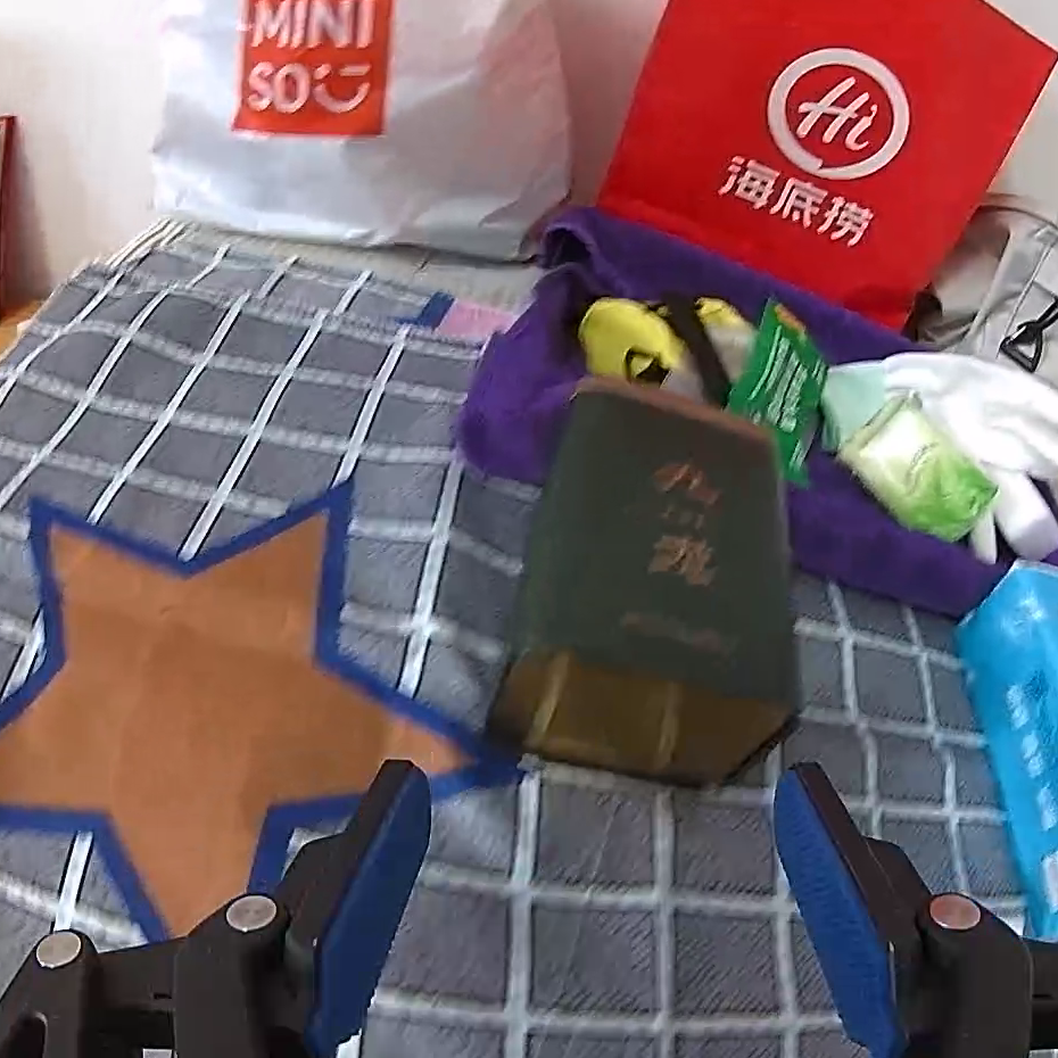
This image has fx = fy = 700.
the grey Nike bag at (x=1021, y=291) depth (centimetres):
40.8
breadth of the dark green box (centimetres):
7.7
the red paper bag at (x=831, y=101) z-depth (centimetres):
31.3
